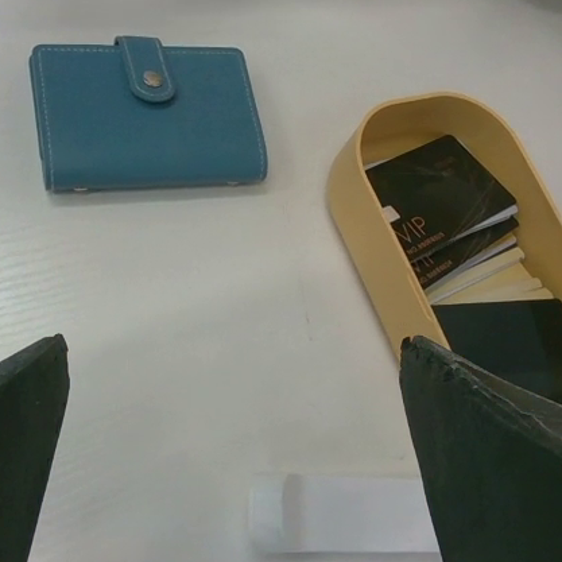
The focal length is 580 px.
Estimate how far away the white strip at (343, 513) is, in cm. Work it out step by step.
Actual span: about 2.9 cm
Endpoints: (343, 475), (343, 552)
Span in the image = 552 - 475 = 77 px
Distance = focal length * actual span / span in the image = 580 * 2.9 / 77 = 21.8 cm
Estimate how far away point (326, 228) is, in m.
0.300
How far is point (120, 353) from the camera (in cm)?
24.8
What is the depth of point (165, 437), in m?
0.242
